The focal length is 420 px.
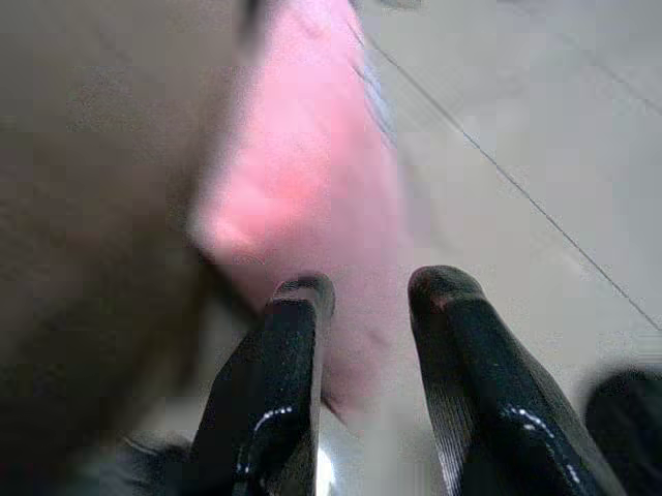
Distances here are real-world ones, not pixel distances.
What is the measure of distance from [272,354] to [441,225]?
0.65 m

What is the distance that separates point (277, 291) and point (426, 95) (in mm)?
841

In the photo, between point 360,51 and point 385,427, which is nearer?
point 360,51

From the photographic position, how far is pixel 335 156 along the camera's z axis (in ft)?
0.89

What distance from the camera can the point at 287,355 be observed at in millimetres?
64

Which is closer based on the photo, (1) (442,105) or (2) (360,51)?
(2) (360,51)

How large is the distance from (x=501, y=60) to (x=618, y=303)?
585 millimetres

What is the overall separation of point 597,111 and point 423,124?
0.42 metres

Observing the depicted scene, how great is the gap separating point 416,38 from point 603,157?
1.526ft

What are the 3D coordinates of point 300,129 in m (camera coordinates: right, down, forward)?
(-0.019, -0.071, 0.253)

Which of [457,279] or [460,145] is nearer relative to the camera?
[457,279]

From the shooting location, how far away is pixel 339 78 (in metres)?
0.28

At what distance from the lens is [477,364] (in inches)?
2.48

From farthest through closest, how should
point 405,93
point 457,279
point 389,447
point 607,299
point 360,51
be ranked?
point 405,93 → point 607,299 → point 389,447 → point 360,51 → point 457,279

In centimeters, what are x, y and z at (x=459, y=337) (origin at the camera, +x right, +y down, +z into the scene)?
(2.1, 1.5, 6.8)

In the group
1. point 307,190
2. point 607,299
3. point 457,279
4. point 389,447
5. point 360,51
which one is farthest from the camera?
point 607,299

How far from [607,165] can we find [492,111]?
0.25 m

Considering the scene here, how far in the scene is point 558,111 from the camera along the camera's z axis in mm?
890

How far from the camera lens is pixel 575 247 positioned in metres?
0.71

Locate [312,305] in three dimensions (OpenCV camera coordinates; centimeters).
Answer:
(-0.3, 1.1, 7.8)

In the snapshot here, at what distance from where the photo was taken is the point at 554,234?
71.9 cm

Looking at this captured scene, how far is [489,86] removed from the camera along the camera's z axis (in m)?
0.89

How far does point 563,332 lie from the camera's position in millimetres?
614
